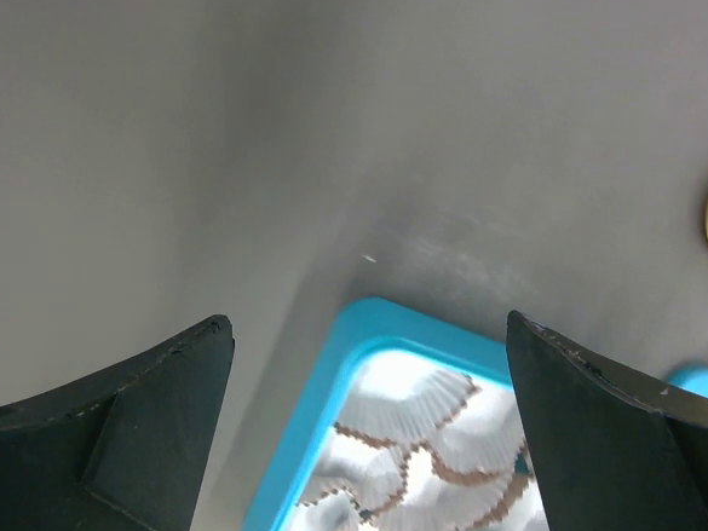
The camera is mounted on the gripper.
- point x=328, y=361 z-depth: 9.4 inches
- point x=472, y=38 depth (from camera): 8.9 inches
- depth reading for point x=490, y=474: 10.6 inches
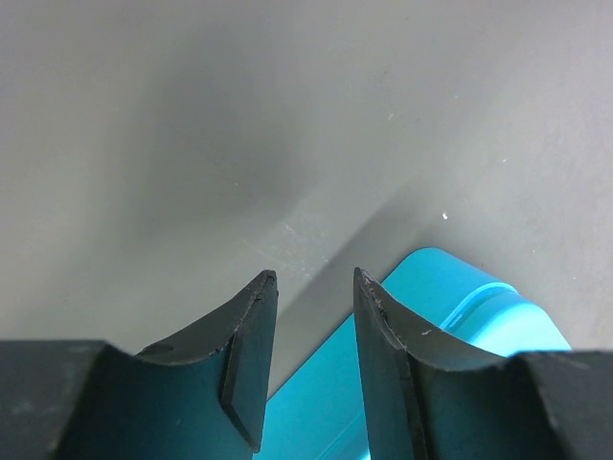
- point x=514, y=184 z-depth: 9.1 inches
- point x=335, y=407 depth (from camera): 7.0 inches
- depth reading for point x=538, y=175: 9.3 inches
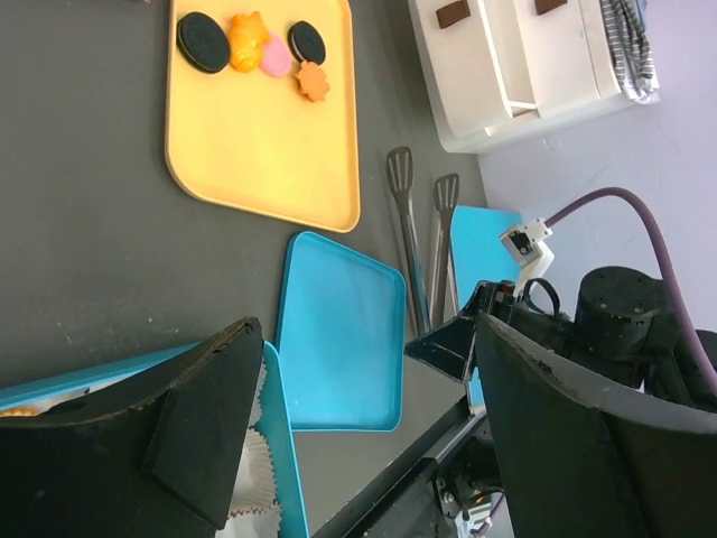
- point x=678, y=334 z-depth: 12.8 inches
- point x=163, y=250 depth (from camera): 12.5 inches
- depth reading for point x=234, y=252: 14.4 inches
